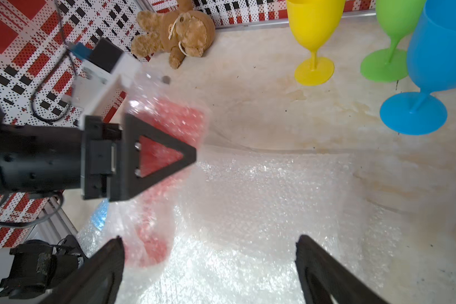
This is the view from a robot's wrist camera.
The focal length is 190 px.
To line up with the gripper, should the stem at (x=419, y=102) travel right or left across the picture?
Left.
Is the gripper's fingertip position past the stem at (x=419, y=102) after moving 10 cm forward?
No.
